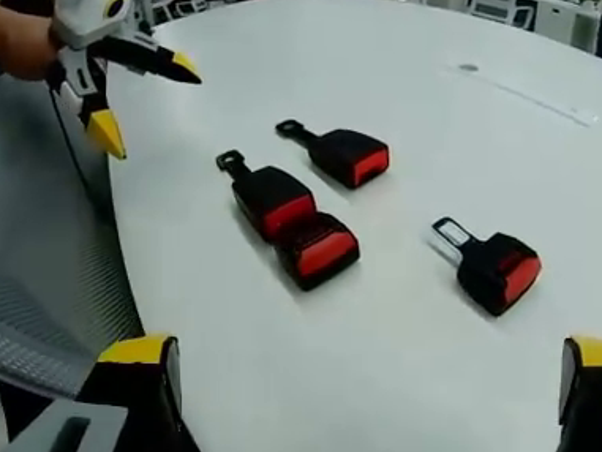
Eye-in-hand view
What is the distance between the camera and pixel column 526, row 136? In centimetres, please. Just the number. 37.8
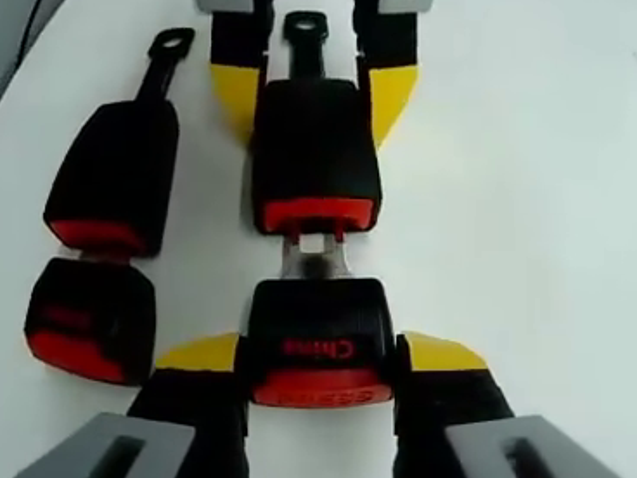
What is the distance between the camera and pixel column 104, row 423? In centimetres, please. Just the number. 6.0
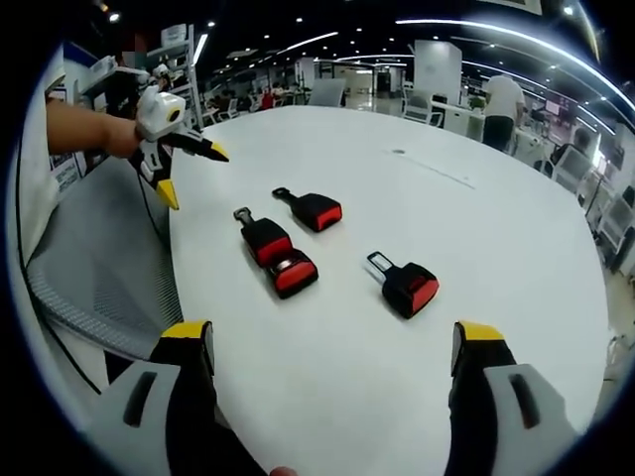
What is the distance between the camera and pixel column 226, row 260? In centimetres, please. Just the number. 27.7
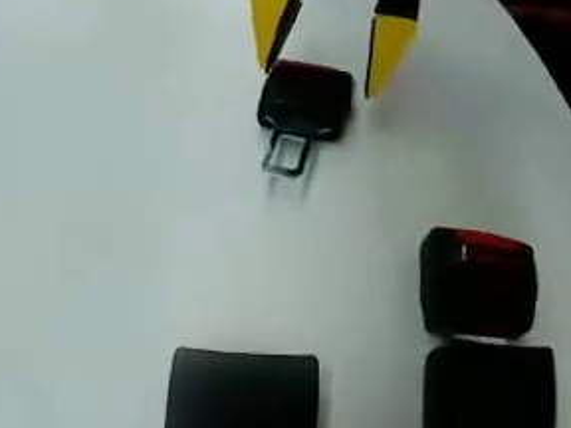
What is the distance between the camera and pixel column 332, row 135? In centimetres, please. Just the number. 21.9
